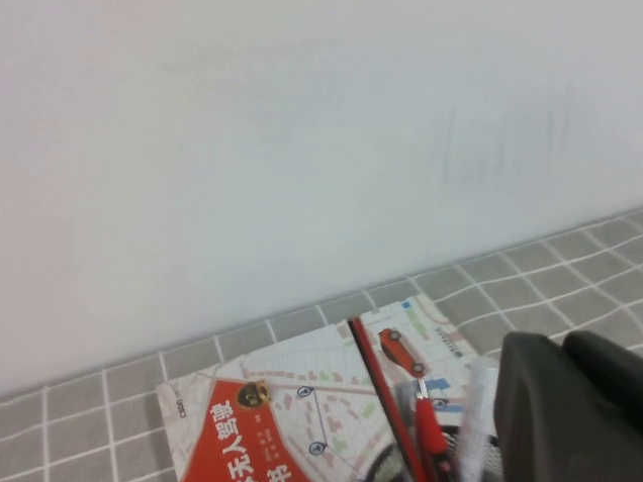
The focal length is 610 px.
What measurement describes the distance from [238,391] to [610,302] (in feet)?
1.112

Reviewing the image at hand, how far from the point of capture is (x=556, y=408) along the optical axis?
82 millimetres

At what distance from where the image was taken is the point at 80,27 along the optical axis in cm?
36.7

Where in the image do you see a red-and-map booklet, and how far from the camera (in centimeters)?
(290, 412), 46.9 centimeters

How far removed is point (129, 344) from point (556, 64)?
433 millimetres

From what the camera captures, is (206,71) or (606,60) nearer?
(206,71)

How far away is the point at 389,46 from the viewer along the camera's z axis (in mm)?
447

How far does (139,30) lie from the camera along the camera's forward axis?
14.93 inches

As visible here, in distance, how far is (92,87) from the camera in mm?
392

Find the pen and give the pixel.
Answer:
(386, 407)

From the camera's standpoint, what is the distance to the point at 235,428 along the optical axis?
18.13 inches

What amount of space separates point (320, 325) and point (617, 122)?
0.330m

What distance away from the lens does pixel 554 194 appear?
60.2cm

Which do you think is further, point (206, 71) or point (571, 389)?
point (206, 71)

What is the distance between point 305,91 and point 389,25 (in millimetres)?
74

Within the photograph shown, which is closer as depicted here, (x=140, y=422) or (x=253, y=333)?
(x=140, y=422)

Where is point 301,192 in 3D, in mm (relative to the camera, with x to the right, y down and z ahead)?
(-16, -40, 501)

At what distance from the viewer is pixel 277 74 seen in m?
0.431

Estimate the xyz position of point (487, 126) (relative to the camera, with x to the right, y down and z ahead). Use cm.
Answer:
(14.1, -9.7, 52.4)
